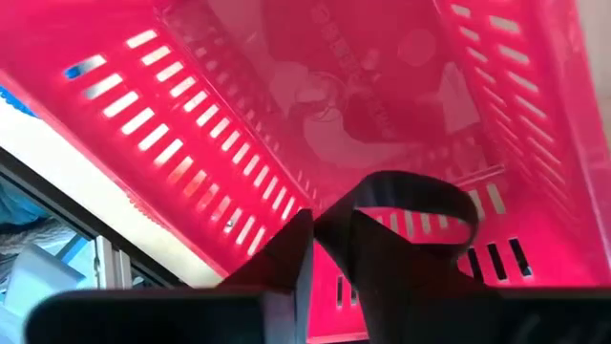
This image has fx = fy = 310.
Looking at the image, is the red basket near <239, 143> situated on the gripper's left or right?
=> Left.
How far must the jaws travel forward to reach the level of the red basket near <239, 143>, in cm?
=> 3 centimetres.
